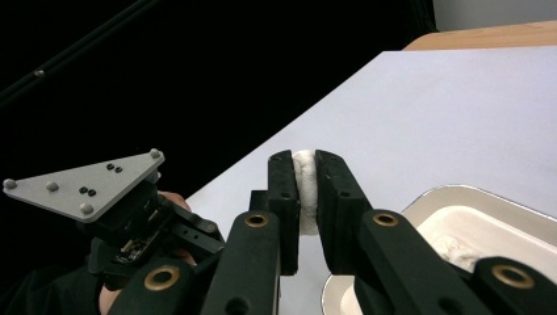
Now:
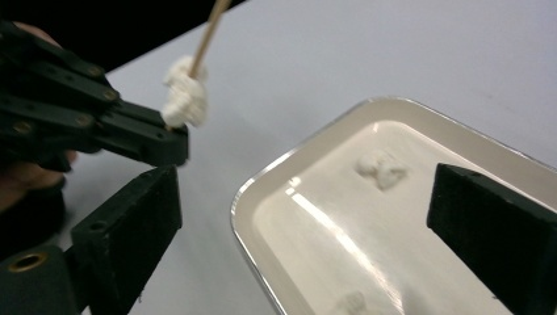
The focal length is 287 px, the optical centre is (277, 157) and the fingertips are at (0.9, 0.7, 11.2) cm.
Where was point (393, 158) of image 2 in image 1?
[463, 244]
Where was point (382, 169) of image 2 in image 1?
[453, 257]
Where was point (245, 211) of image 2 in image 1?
[332, 299]
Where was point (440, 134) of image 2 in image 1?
[508, 216]
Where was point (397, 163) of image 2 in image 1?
[467, 249]
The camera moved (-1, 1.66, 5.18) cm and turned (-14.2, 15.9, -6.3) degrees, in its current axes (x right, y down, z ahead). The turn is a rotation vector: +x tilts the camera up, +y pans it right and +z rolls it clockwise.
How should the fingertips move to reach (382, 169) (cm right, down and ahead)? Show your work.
Match in image 1: (453, 257)
Lens distortion: small
With the camera's turn undone = (453, 257) rotated by (14.2, -15.9, 6.3) degrees = (345, 187)
Disparity in x = 345 - 382 = -37 px
Pixels from centre = 345 - 277 = 68 px
Depth = (focal length · move right - pixels from centre · move ahead) / disparity = (287 · (-1) - 68 · 5.18) / (-37) = (-287 - 352.24) / (-37) = -639.24 / (-37) = 17.3 cm
Right of the camera = (x - centre x) · depth / focal length = (382 - 277) · 17.3 / 287 = 6.3 cm
Down from the camera = (y - centre y) · depth / focal length = (169 - 157) · 17.3 / 287 = 0.7 cm
Offset = (right, down, depth) - fingertips = (6.3, 0.7, 17.3) - (0.9, 0.7, 11.2) = (5.4, 0.0, 6.1) cm
Between the fingers? no
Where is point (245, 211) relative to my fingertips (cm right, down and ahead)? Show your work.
Match in image 1: (332, 299)
Lens distortion: small
With the camera's turn undone = (332, 299) rotated by (14.2, -15.9, 6.3) degrees = (239, 218)
Disparity in y = 218 - 211 = 7 px, too small to triangulate
Estimated depth ≈ 18.7 cm
Right of the camera = (x - centre x) · depth / focal length = (245 - 277) · 18.7 / 287 = -2.1 cm
Down from the camera = (y - centre y) · depth / focal length = (211 - 157) · 18.7 / 287 = 3.5 cm
Offset = (right, down, depth) - fingertips = (-2.1, 3.5, 18.7) - (0.9, 0.7, 11.2) = (-3.0, 2.8, 7.5) cm
Between the fingers? no
